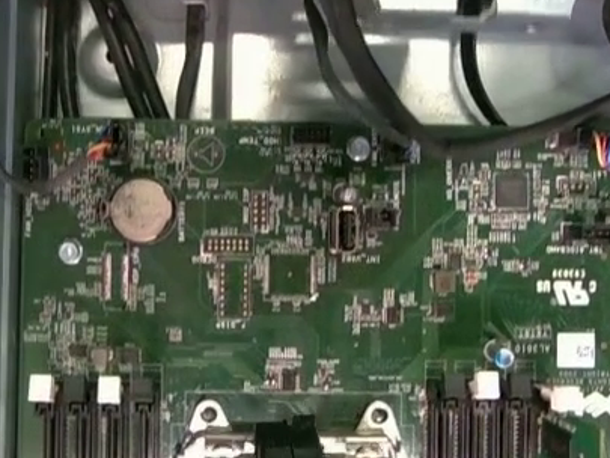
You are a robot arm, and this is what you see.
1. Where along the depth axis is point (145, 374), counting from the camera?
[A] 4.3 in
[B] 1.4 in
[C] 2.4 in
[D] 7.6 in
[D]
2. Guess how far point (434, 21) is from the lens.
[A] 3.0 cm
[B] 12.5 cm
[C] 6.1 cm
[B]
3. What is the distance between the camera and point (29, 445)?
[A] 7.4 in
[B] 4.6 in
[A]
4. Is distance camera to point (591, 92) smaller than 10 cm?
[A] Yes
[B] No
[B]
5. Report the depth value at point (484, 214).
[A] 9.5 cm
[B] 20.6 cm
[B]
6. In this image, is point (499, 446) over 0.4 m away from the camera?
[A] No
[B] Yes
[A]
